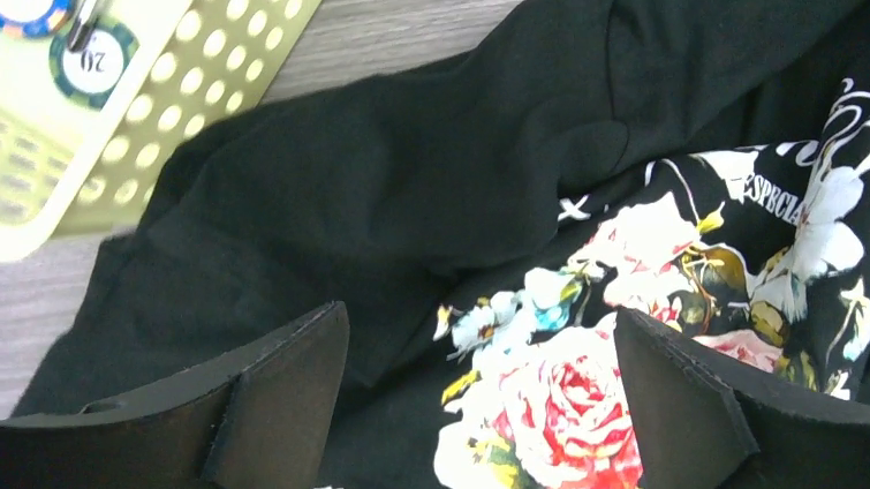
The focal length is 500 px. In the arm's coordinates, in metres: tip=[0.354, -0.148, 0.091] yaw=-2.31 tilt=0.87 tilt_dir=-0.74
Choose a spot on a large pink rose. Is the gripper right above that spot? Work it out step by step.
Large pink rose: pixel (577, 415)
Where the gripper would land: (479, 297)
Offset right in the picture ≈ 0.044 m
Offset up in the picture ≈ -0.052 m
Picture right, in the arm's axes = (cos(yaw), sin(yaw)) = (cos(-2.31), sin(-2.31)) = (-0.674, -0.739)
Picture up, in the arm's axes = (-sin(yaw), cos(yaw)) = (0.739, -0.674)
Move = offset right * picture right + offset up * picture up = 0.044 * (-0.674, -0.739) + (-0.052) * (0.739, -0.674) = (-0.068, 0.003) m
New position = tip + move = (0.354, -0.148) + (-0.068, 0.003) = (0.286, -0.145) m
Distance to move = sqrt((-0.068)^2 + 0.003^2) = 0.068 m
Lined up (within 0.02 m)? 0.068 >= 0.02, so no
